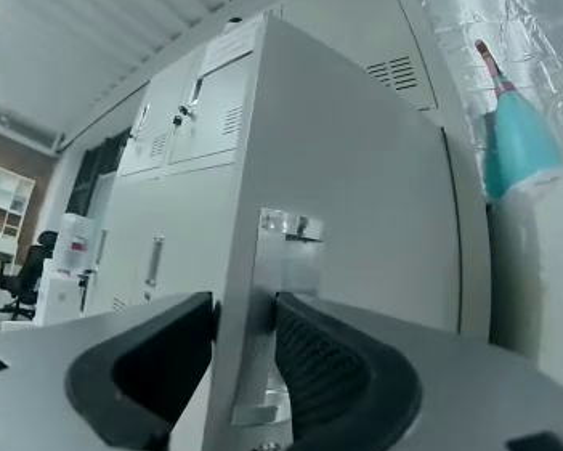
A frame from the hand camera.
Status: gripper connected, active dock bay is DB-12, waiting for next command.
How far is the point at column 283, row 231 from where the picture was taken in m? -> 0.128
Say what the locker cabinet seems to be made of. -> It seems to be made of painted sheet metal.
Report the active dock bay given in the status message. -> The active dock bay is DB-12.
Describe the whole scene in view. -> A dark-tipped gripper reaches toward the edge of a tall, pale metal locker cabinet in a room seen from a low, tilted angle. A water dispenser and a black office chair stand in the background on the left. On the right, a teal cone-shaped object sits in front of crinkled silver foil.
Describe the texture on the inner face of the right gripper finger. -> A fine grid of small bumps
